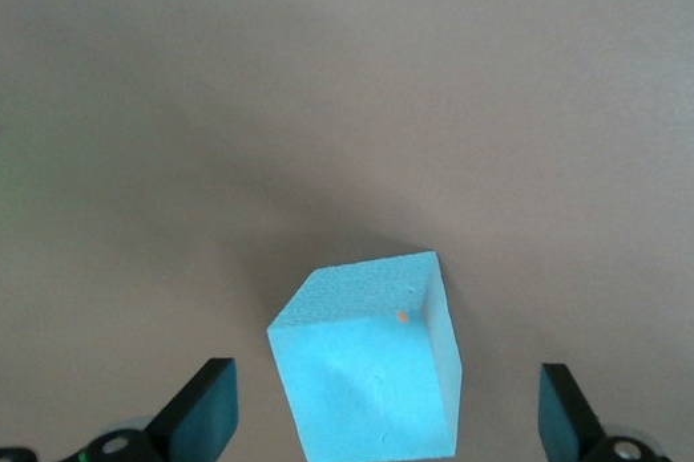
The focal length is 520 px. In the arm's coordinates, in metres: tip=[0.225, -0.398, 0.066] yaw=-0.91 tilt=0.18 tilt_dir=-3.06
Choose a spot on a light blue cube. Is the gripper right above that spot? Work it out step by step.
Light blue cube: at (370, 368)
Spot straight below the gripper: (395, 364)
Error right in the image ≈ -0.009 m
Error up in the image ≈ -0.002 m
Image right, in the arm's axes = (cos(yaw), sin(yaw)) = (cos(-0.91), sin(-0.91)) = (0.614, -0.790)
Image up, in the arm's axes = (-sin(yaw), cos(yaw)) = (0.790, 0.614)
Move = error right × image right + error up × image up = -0.009 × (0.614, -0.790) + (-0.002) × (0.790, 0.614) = (-0.007, 0.006) m
New position = tip + move = (0.225, -0.398) + (-0.007, 0.006) = (0.218, -0.392) m
Distance to move = √((-0.007)² + 0.006²) = 0.009 m
Lined up (within 0.02 m)? 0.009 < 0.02, so yes
